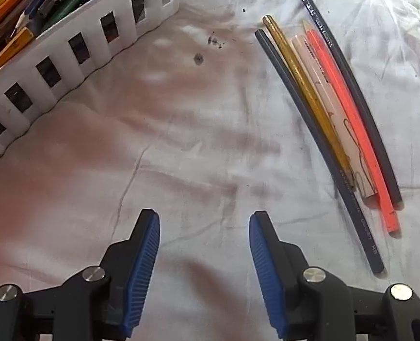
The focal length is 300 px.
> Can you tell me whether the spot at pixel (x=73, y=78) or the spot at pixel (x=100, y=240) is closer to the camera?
the spot at pixel (x=100, y=240)
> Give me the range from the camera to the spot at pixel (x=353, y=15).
18.7 cm
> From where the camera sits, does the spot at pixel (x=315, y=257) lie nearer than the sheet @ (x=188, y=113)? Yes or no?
yes
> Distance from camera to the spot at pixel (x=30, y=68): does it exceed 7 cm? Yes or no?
yes
